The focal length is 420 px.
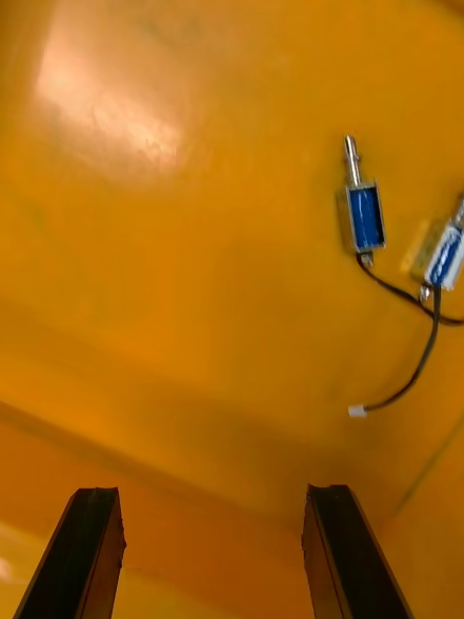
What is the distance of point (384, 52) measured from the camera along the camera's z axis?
0.185m

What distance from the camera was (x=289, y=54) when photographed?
183mm

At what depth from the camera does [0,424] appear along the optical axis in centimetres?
20.9

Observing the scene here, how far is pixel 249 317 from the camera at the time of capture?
212mm

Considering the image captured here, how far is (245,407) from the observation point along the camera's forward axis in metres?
0.224

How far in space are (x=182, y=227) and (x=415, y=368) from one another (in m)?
0.142

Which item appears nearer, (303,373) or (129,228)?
(129,228)

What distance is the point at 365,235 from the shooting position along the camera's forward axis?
19.0 cm

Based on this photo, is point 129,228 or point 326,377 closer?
point 129,228

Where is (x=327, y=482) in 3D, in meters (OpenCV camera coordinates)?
(0.054, 0.099, 0.238)

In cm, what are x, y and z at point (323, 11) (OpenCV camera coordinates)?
(4.0, -13.1, 17.9)

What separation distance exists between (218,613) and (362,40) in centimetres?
25.8

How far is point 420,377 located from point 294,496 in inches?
3.83

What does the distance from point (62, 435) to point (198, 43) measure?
20.6cm

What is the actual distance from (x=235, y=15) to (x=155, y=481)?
0.234 m

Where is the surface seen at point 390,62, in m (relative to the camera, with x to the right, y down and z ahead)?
(0.071, -0.111, 0.186)

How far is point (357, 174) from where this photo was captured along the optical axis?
19.2 centimetres

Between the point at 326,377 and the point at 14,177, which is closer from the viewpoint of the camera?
the point at 14,177

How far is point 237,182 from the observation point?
0.195 meters

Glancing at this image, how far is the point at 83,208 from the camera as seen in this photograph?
0.642 feet

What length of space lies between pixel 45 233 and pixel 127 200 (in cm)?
4.4
